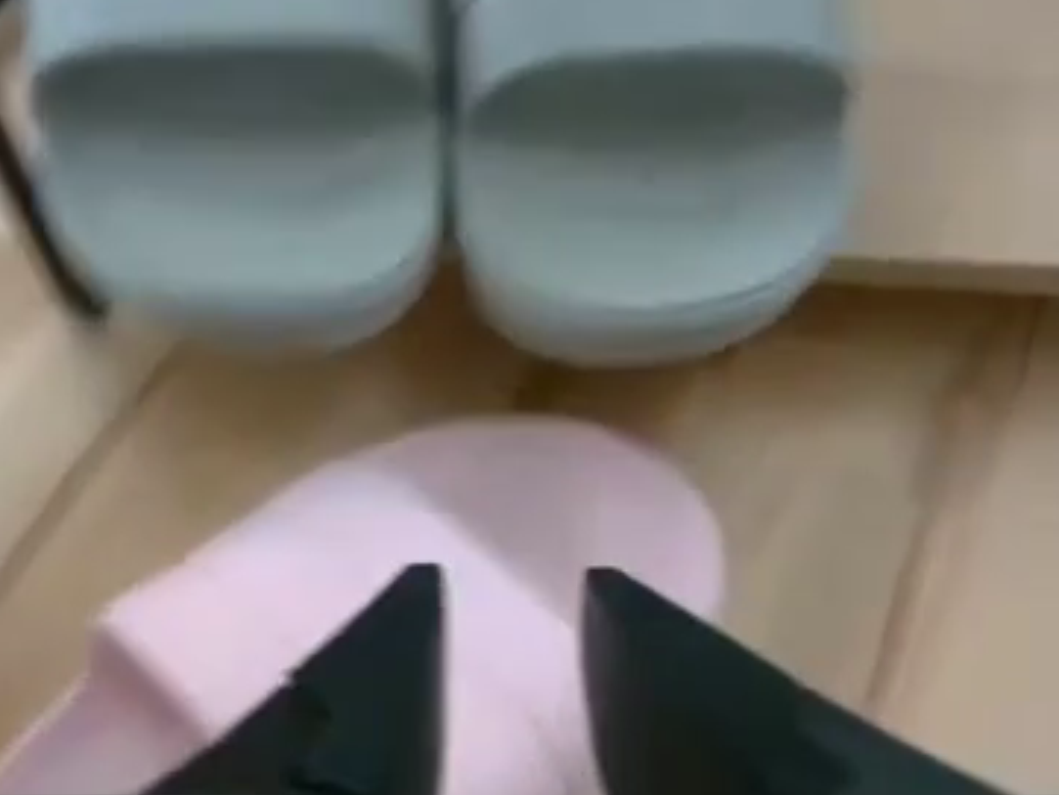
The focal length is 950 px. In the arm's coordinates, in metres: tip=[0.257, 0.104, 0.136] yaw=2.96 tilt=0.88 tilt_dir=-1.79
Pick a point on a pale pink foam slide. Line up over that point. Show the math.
Pale pink foam slide: pixel (503, 632)
Going straight down, the gripper lands at: (465, 754)
Error right in the picture: about 0.008 m
Error up in the picture: about 0.025 m
Picture right, in the arm's axes = (cos(yaw), sin(yaw)) = (cos(2.96), sin(2.96)) = (-0.984, 0.181)
Picture up, in the arm's axes = (-sin(yaw), cos(yaw)) = (-0.181, -0.984)
Move = error right * picture right + error up * picture up = 0.008 * (-0.984, 0.181) + 0.025 * (-0.181, -0.984) = (-0.012, -0.023) m
Target = tip + move = (0.257, 0.104) + (-0.012, -0.023) = (0.245, 0.081) m
Distance to move = sqrt((-0.012)^2 + (-0.023)^2) = 0.026 m
Already lined up (within 0.02 m)? 0.026 >= 0.02, so no
